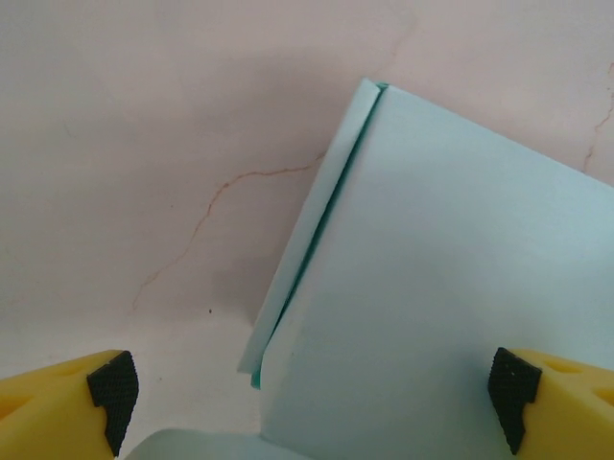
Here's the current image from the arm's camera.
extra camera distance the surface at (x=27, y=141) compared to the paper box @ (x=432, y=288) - 5cm.
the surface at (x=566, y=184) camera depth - 11cm.
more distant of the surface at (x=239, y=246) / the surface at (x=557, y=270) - The surface at (x=239, y=246).
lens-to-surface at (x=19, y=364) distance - 14cm.
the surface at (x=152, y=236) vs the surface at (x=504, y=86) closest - The surface at (x=152, y=236).
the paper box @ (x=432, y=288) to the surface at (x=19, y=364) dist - 16cm.
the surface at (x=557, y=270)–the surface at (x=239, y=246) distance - 12cm.
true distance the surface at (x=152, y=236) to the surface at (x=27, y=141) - 7cm.
